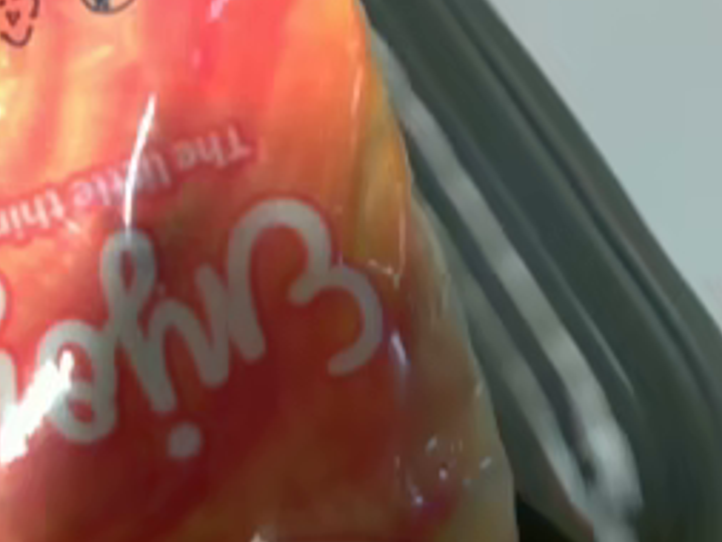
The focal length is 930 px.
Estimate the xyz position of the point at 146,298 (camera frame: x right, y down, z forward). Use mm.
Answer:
(-15, 2, 64)

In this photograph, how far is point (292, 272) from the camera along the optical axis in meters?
0.067

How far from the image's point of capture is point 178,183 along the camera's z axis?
0.216ft

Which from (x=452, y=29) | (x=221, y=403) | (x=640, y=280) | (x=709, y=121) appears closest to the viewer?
(x=221, y=403)

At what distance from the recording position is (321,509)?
0.218ft

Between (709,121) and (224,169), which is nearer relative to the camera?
(224,169)

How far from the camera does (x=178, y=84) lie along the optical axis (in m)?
0.067

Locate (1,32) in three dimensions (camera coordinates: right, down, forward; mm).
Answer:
(-27, -18, 65)

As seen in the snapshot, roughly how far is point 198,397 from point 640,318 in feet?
0.934

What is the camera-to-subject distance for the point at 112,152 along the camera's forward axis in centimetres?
6.5

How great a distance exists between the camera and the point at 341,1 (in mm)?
70

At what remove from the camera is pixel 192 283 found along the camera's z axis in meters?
0.065

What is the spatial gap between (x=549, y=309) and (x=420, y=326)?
0.936 feet

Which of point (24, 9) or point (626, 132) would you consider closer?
point (24, 9)

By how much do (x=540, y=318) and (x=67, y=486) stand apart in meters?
0.302

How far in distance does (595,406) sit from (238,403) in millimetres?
292

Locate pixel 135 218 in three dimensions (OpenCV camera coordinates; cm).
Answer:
(-1.6, -0.4, 6.5)

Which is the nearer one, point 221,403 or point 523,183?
point 221,403

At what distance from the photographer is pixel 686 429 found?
0.317 meters

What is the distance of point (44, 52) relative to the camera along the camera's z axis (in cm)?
6.5

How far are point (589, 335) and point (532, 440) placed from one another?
0.049 m

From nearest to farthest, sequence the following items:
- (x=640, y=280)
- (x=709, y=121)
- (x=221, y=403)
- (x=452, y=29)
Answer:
1. (x=221, y=403)
2. (x=640, y=280)
3. (x=452, y=29)
4. (x=709, y=121)
